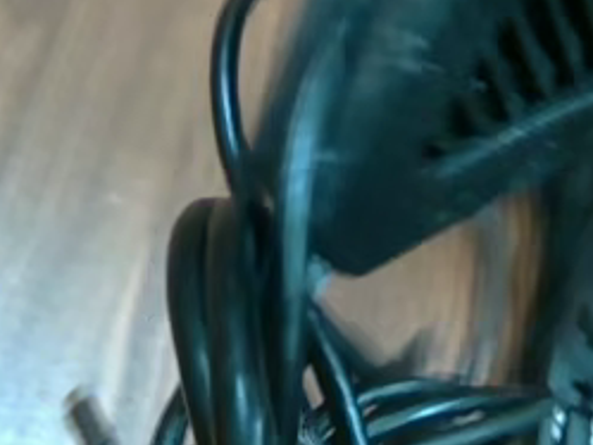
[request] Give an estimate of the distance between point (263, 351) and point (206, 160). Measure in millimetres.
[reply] Just about 323 mm.
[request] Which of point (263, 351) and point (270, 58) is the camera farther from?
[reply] Probably point (270, 58).
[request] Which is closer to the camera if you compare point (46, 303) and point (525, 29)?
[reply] The closer one is point (525, 29).
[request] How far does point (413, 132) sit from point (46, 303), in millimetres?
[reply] About 298 mm.
